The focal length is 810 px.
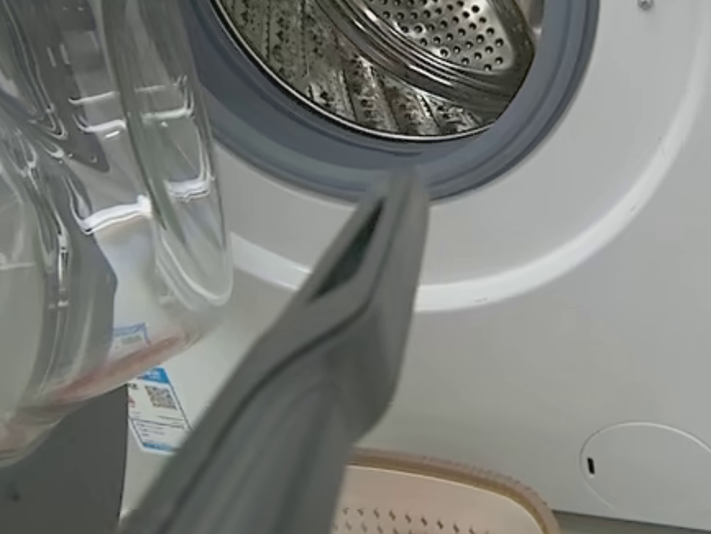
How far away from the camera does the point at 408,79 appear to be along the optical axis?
953 millimetres

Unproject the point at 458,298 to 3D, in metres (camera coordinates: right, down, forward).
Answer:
(0.074, 0.023, 0.605)

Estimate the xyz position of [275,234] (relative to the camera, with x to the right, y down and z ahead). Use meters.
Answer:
(-0.060, -0.028, 0.662)

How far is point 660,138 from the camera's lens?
0.470m

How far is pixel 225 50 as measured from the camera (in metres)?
0.659

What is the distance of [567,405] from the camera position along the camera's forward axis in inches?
24.20

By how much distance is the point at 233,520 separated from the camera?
0.073 m

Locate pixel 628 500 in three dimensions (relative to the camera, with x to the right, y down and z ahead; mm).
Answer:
(215, 189, 651)

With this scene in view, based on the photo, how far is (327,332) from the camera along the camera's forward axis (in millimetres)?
90

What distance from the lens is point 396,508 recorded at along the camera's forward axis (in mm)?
646

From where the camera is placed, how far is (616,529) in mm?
700

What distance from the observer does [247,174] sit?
63.9 centimetres
